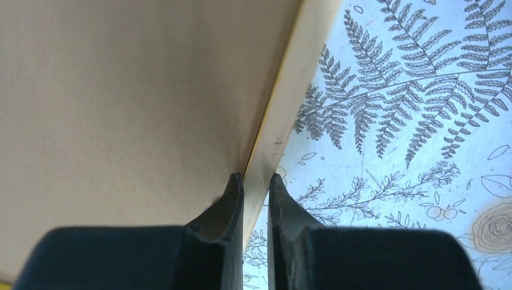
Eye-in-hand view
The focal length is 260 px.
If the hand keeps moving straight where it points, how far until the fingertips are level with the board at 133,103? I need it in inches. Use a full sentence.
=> The approach depth from the fingertips to the board at 133,103 is about 1.3 in.
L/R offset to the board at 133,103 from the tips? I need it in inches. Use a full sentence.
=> Centering the tool tip on the board at 133,103 calls for a sideways translation of 2.8 in to the left.
